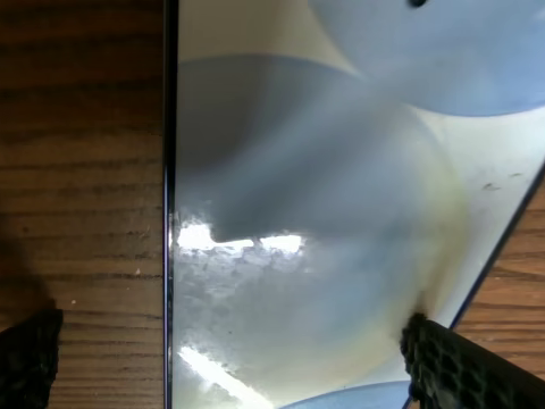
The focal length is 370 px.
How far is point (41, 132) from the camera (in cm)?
7.0
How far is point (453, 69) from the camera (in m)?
0.069
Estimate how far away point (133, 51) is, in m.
0.064
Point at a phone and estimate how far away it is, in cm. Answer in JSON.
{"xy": [369, 115], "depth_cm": 7.3}
